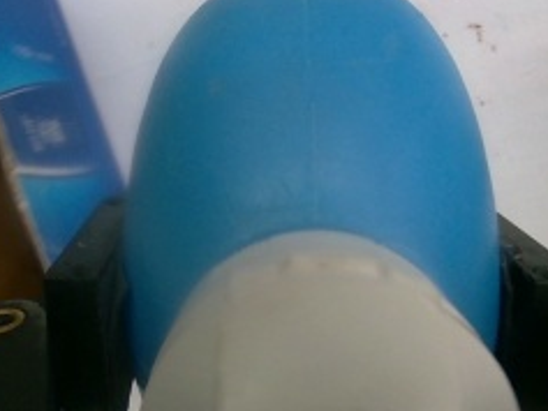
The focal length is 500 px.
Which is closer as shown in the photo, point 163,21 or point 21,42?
point 21,42

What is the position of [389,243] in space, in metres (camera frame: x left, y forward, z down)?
(-0.016, 0.072, 0.005)

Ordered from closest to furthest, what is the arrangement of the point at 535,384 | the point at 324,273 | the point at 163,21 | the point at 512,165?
the point at 324,273 → the point at 535,384 → the point at 163,21 → the point at 512,165

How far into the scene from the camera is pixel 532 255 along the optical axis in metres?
0.09

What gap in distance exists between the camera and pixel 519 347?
8.2 cm

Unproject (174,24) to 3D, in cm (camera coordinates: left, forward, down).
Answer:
(7.7, 37.9, -14.0)

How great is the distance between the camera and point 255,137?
0.07 m

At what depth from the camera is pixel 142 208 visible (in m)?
0.08

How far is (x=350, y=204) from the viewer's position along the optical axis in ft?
0.23

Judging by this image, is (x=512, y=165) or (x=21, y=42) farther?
(x=512, y=165)

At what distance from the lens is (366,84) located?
0.08 meters

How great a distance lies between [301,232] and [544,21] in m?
0.40

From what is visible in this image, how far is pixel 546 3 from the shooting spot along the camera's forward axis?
1.247 ft

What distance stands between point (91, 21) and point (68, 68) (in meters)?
0.05

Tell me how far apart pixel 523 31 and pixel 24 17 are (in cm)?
35.3

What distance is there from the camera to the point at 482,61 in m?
0.39

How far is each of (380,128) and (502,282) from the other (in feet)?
0.11

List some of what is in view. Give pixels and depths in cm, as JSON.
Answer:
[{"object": "blue bottle", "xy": [308, 144], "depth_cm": 7.4}]
